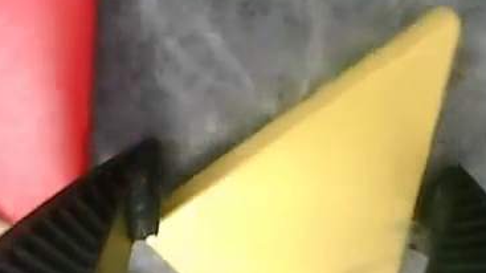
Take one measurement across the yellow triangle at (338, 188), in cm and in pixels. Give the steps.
True size ≈ 3.6 cm
Endpoints: (219, 159), (413, 207)
Size in pixels = √((413 − 219)² + (207 − 159)²) = 200 px
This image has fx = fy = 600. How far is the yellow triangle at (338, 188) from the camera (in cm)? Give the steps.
Distance = focal length × true size ÷ size in pixels = 600 × 3.6 ÷ 200 = 10.8 cm
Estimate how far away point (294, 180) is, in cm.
10.7
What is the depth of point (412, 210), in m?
0.110
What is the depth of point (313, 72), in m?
0.104
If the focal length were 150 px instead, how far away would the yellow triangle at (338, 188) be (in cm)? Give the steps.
Distance = focal length × true size ÷ size in pixels = 150 × 3.6 ÷ 200 = 2.7 cm
